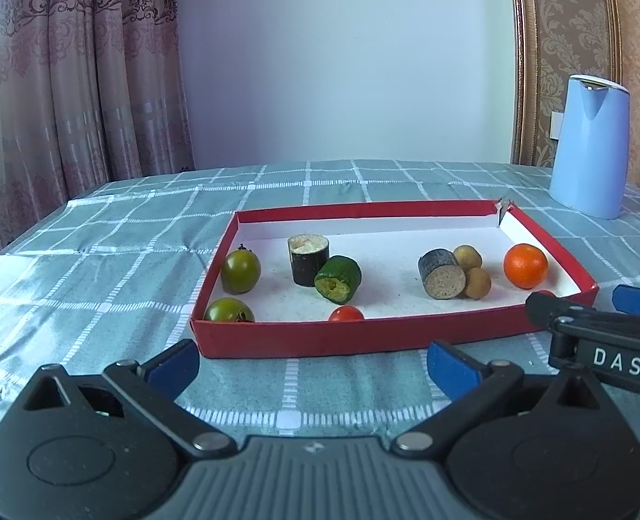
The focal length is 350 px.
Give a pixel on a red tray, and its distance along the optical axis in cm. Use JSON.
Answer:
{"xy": [370, 336], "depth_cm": 21.5}

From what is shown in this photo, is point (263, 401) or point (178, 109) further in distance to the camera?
point (178, 109)

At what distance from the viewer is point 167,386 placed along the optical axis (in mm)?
102

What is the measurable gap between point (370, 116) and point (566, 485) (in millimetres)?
1211

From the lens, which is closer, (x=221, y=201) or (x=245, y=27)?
(x=221, y=201)

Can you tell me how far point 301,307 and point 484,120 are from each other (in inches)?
41.92

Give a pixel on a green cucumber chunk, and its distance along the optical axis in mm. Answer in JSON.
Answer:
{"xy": [339, 278], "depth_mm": 260}

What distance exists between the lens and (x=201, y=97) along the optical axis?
1214 millimetres

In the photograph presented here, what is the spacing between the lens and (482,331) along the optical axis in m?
0.220

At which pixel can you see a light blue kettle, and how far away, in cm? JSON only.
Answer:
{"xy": [590, 148], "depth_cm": 41.5}

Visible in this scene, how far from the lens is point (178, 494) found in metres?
0.044

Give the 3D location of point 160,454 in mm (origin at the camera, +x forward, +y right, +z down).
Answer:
(53, -30, 37)

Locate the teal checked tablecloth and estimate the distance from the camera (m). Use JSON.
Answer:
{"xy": [91, 252], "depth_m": 0.372}

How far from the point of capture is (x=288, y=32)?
3.377ft

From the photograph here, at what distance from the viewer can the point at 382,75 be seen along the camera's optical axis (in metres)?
1.036

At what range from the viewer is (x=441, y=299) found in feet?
0.899

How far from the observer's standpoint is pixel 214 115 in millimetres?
1240

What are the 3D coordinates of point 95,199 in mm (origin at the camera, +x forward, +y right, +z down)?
(560, -431, -117)

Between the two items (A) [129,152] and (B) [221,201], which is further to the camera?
(A) [129,152]

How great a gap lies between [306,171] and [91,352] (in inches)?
19.70

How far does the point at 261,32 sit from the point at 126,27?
505 millimetres
